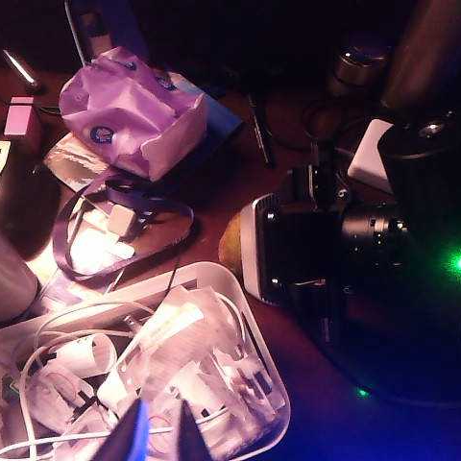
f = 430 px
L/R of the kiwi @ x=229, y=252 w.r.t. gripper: right
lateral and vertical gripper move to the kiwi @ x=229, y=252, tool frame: right: 3 cm; down: 14 cm
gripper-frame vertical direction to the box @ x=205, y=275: down
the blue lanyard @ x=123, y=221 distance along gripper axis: 34 cm
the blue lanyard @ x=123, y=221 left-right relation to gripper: left
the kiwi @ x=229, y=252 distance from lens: 41 cm
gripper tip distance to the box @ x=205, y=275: 28 cm
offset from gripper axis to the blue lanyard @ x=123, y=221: left: 8 cm; down: 13 cm
